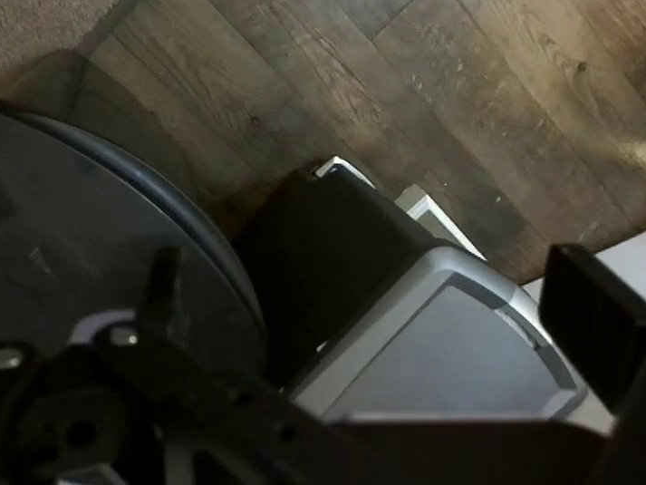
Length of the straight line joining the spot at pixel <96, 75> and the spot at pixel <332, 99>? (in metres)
0.407 m
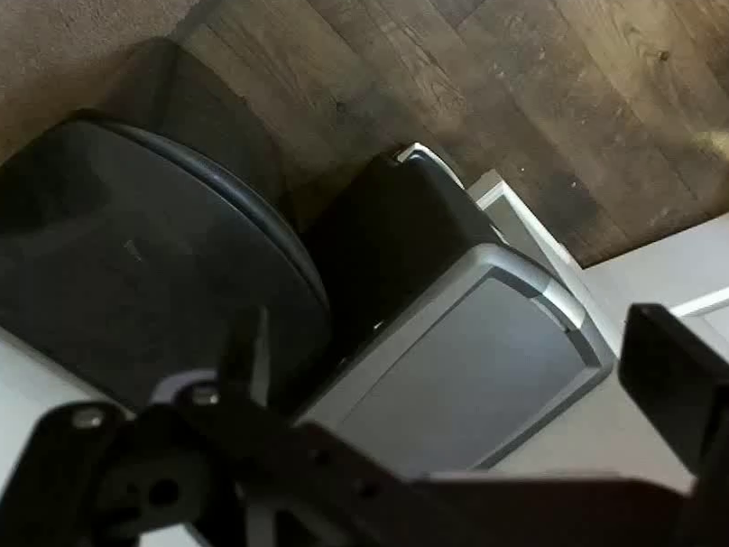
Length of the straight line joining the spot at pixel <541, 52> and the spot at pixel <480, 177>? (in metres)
0.252 m
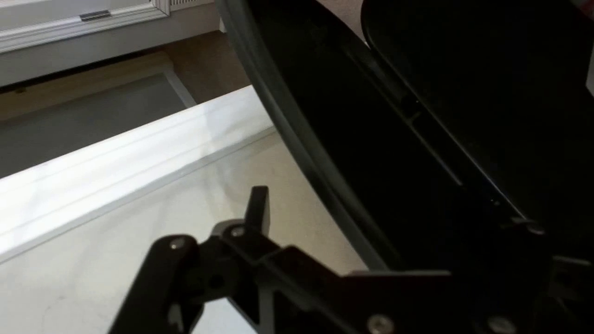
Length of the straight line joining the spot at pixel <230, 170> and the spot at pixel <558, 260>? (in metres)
0.255 m
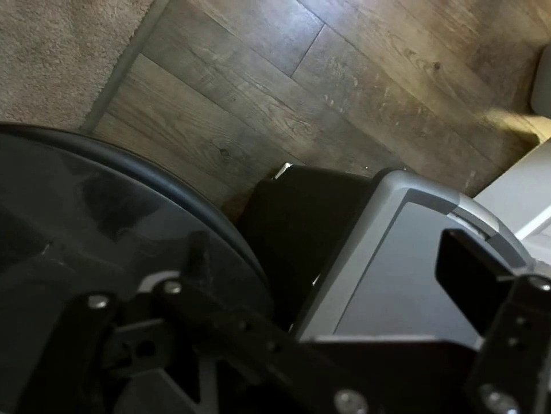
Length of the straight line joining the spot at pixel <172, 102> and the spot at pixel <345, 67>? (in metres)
0.432 m
